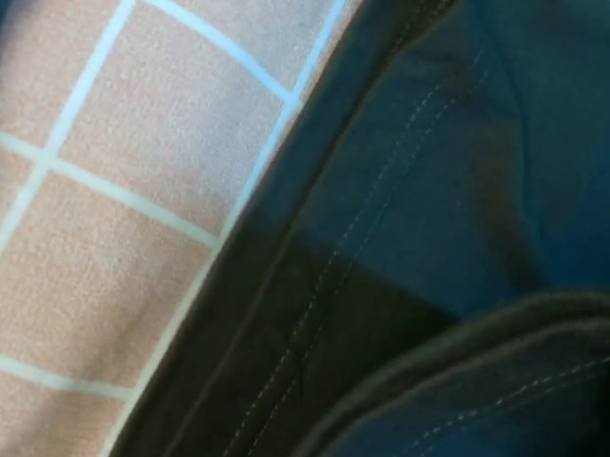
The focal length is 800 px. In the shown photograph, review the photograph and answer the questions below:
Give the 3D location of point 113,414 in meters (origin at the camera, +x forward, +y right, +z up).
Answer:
(0.177, -0.041, -0.040)

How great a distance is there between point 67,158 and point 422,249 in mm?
89

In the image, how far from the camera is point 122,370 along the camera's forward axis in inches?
6.95

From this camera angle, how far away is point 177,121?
0.17 m

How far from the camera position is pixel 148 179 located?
0.567 feet

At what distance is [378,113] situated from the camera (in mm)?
196

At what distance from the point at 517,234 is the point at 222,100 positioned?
90 mm

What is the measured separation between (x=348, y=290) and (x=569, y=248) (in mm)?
73

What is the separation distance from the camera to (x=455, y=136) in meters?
0.21

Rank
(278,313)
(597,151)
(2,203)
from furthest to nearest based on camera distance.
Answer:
(597,151) > (278,313) > (2,203)

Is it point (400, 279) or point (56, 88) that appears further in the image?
point (400, 279)

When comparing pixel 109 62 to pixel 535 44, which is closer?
pixel 109 62

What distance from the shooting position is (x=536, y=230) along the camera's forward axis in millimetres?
219

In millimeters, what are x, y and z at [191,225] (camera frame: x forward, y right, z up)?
(179, -25, 1)

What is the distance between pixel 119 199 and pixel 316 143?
1.90 inches

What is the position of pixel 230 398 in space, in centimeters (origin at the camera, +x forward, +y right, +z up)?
(18.7, -1.7, -3.9)

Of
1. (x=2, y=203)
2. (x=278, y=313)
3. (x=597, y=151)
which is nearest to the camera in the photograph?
(x=2, y=203)

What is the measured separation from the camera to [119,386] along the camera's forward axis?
177 millimetres

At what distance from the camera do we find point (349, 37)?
0.630 ft

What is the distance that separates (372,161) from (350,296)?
3.4cm

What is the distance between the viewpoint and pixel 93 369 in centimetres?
17.4

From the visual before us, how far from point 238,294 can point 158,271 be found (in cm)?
2.0
